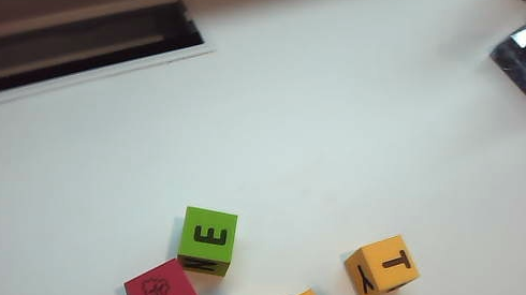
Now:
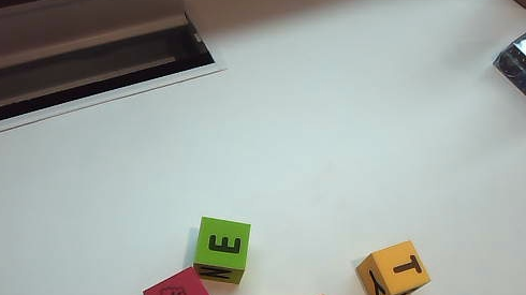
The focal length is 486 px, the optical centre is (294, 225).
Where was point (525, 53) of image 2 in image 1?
[522, 45]
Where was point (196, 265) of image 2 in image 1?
[180, 257]
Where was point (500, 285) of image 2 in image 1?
[488, 282]
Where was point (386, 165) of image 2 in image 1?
[378, 157]
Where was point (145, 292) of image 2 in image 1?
[126, 284]
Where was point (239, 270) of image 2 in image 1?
[225, 263]
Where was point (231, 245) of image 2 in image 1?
[217, 236]
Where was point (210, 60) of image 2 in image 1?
[200, 41]
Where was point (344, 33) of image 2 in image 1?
[339, 18]
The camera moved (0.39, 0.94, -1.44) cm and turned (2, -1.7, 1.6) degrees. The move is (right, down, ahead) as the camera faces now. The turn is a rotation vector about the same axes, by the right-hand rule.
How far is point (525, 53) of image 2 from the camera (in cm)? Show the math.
Match in image 1: (522, 45)
Lens distortion: small
Corrected for the turn = (522, 45) rotated by (-2, 1.7, -1.6) degrees = (532, 55)
Disparity in x = 532 - 525 = 7 px, too small to triangulate
Estimated depth: about 71.6 cm
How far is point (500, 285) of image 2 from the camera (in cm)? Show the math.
Match in image 1: (488, 282)
Lens distortion: small
Corrected for the turn = (488, 282) rotated by (-2, 1.7, -1.6) degrees = (508, 294)
Disparity in y = 294 - 285 = 9 px, too small to triangulate
Estimated depth: about 59.5 cm
